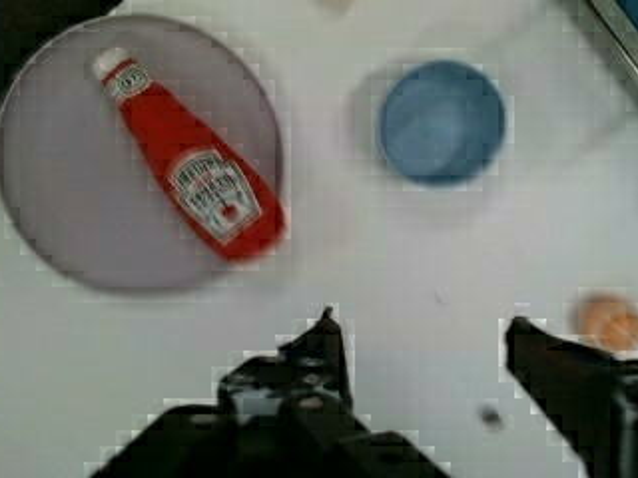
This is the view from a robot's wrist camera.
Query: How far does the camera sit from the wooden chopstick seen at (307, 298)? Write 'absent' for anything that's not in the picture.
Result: absent
